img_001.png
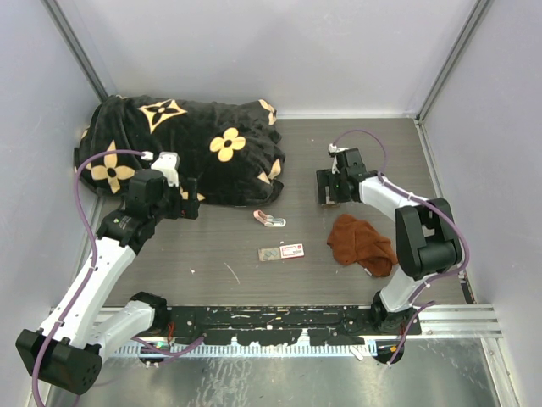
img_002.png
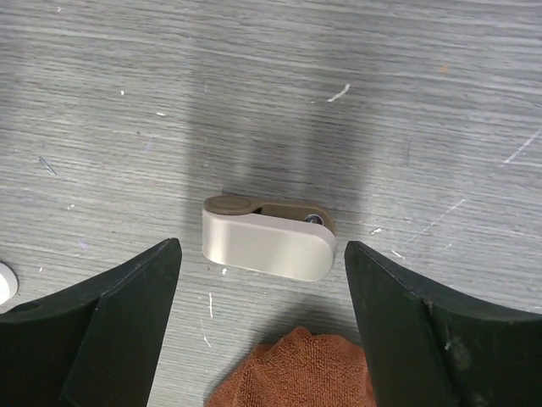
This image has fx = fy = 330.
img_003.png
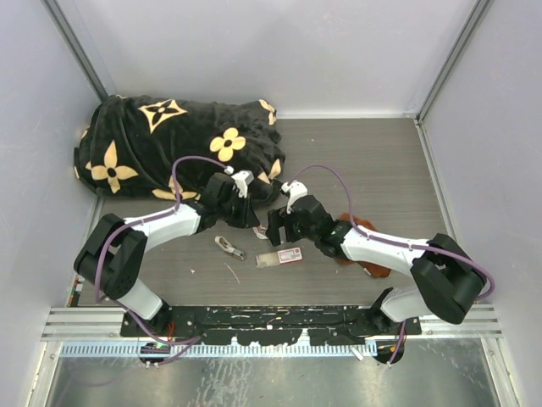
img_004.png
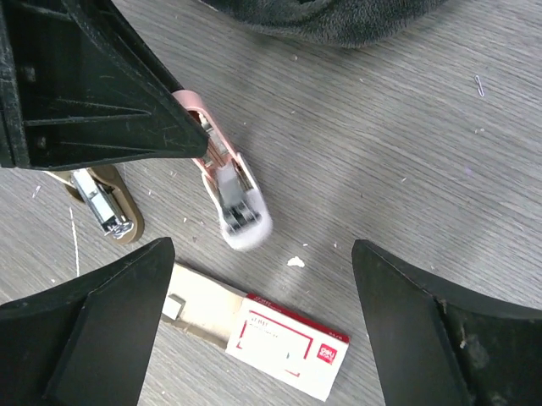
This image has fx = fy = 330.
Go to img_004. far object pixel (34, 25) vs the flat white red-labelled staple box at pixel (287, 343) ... the flat white red-labelled staple box at pixel (287, 343)
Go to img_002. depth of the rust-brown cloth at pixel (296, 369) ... 7 inches
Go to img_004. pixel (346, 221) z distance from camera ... 8 inches
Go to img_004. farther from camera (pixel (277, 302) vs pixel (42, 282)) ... pixel (42, 282)
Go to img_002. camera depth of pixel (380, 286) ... 4 inches
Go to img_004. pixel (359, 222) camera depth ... 8 inches
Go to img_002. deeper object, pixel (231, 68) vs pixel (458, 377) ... pixel (231, 68)
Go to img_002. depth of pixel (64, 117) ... 7 inches
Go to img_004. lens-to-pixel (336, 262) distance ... 8 inches
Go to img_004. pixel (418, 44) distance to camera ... 8 inches
